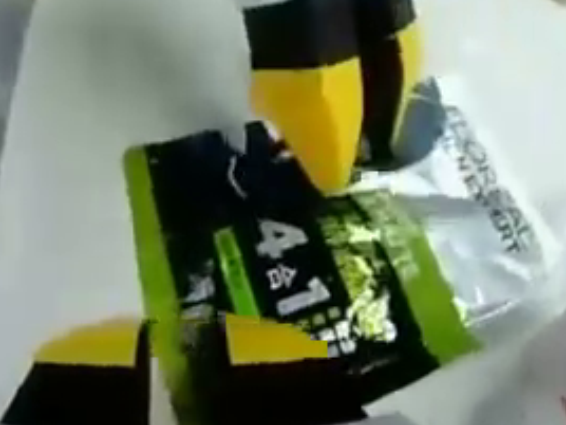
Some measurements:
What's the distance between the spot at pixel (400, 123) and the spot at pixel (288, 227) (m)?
~0.057 meters.
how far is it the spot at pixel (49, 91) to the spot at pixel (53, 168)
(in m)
~0.047 meters.
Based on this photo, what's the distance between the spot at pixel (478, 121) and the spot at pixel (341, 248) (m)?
~0.106 meters.
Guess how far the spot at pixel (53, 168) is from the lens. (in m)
~0.158 meters.
